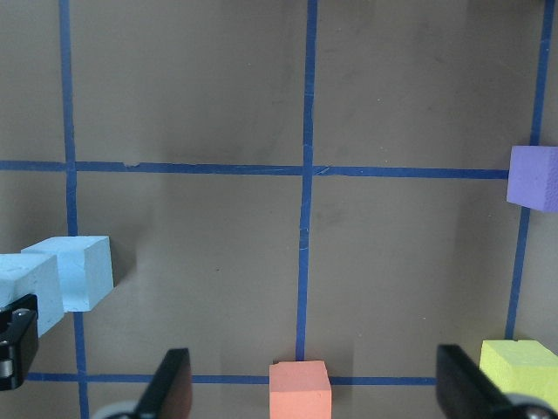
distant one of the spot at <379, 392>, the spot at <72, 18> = spot at <379, 392>
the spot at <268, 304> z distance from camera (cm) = 44.6
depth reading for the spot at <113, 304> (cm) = 44.4
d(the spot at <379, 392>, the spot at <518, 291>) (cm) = 19.2
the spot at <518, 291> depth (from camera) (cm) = 44.8
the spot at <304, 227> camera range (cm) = 43.3
